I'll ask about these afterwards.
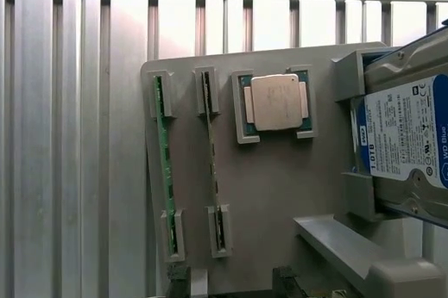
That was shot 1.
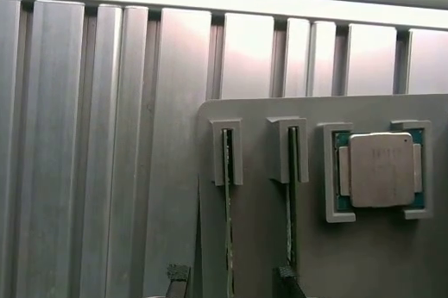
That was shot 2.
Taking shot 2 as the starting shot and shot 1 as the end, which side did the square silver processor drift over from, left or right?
right
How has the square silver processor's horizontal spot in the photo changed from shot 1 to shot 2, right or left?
right
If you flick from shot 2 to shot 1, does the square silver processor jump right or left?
left
